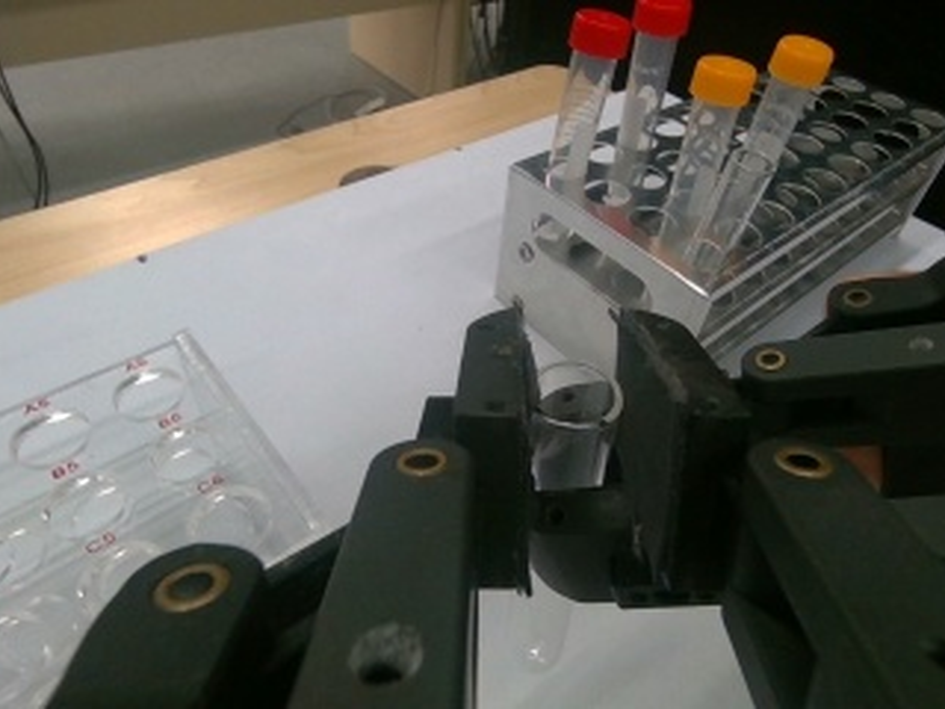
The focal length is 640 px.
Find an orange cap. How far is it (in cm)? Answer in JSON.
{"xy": [801, 57], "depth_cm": 23.7}
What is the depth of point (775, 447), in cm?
7.3
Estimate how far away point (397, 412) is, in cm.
26.4
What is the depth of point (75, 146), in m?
1.627
